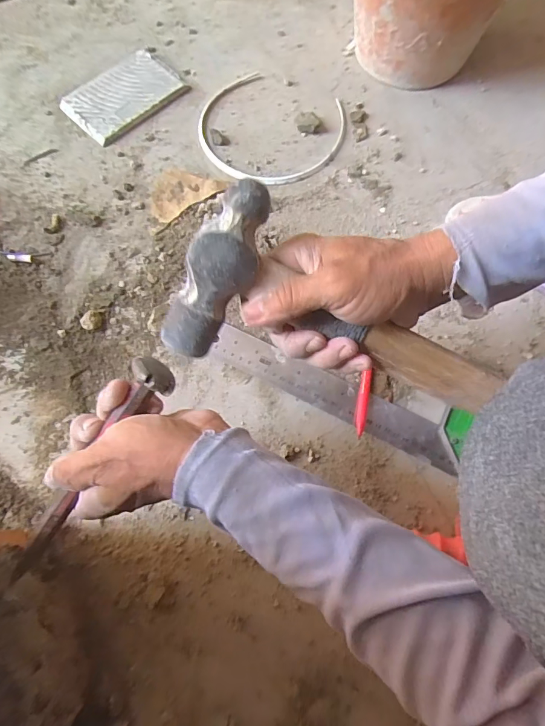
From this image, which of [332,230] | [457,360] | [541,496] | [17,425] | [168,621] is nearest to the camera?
[541,496]

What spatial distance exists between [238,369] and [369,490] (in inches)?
7.20

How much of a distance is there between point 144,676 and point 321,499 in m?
0.274

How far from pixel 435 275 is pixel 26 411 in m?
0.416

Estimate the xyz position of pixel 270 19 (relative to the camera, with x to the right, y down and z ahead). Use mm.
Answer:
(-2, -525, 642)

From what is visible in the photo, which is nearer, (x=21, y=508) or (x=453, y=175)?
(x=21, y=508)

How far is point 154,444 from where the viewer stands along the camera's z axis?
0.240 m

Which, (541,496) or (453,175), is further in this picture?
(453,175)

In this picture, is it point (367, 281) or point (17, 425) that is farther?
point (17, 425)

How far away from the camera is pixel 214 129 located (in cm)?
55.2

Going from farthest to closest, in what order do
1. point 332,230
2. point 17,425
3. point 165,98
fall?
point 165,98 > point 332,230 > point 17,425

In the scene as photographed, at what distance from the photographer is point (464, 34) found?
516 mm

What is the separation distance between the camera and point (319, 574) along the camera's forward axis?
0.727 ft

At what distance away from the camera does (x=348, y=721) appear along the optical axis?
36.0 centimetres

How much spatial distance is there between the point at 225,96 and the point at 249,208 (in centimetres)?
44.8

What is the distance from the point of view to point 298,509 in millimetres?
236

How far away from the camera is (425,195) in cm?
53.5

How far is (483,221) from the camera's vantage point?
249 millimetres

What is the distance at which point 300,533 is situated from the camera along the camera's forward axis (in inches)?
9.08

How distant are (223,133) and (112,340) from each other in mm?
313

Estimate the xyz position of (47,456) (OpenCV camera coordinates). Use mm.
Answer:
(-228, 95, 425)

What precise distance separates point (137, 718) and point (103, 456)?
0.895ft

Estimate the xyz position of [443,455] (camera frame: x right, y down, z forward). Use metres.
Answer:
(0.173, 0.093, 0.424)
